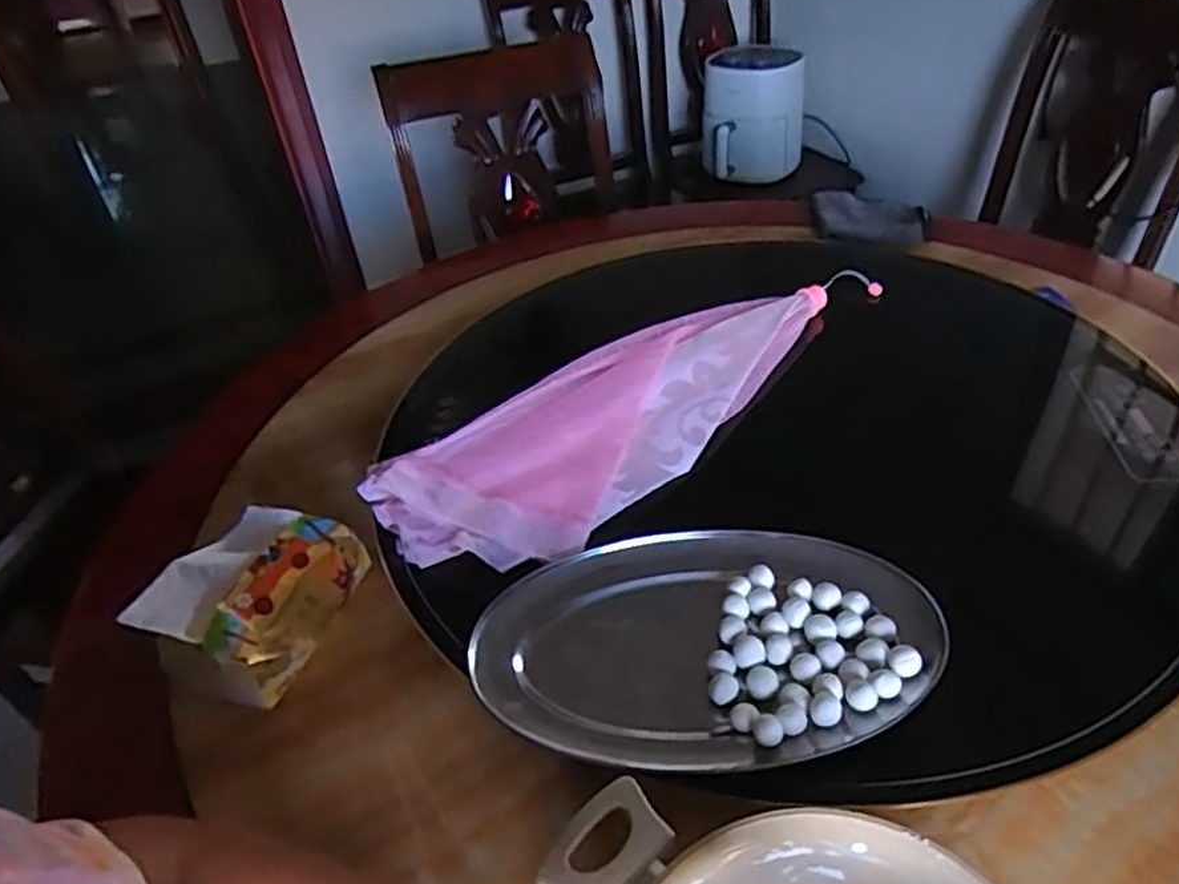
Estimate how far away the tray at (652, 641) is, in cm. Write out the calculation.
Endpoints: (466, 653), (949, 650)
Physical size ≈ 35.1 cm
Apparent size = √((949 - 466)² + (653 - 650)²) = 483 px
Focal length ≈ 810 px
Distance from the camera = focal length × physical size / apparent size = 810 × 35.1 / 483 = 58.9 cm
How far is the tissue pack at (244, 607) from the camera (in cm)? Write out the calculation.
Endpoints: (333, 520), (177, 681)
Physical size ≈ 18.2 cm
Apparent size = √((333 - 177)² + (681 - 520)²) = 224 px
Distance from the camera = focal length × physical size / apparent size = 810 × 18.2 / 224 = 65.8 cm
